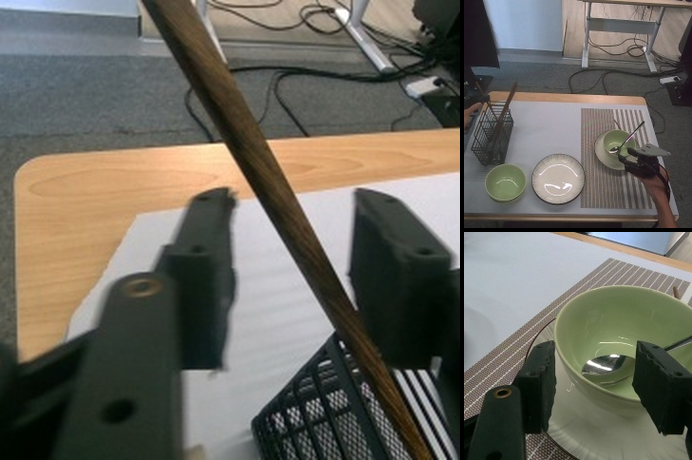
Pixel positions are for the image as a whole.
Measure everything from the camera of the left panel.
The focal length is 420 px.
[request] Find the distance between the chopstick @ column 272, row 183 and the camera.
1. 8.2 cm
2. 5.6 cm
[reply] 1
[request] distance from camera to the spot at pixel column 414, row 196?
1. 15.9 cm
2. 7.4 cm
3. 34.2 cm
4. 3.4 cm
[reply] 3
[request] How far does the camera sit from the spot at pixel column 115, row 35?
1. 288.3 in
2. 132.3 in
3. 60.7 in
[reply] 3
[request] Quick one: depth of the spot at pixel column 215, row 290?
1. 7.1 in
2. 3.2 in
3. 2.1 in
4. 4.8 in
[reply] 2
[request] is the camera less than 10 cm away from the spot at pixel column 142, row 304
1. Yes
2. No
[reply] 1
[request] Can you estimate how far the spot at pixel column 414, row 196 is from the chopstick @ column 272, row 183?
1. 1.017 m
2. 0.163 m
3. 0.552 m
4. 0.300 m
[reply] 4
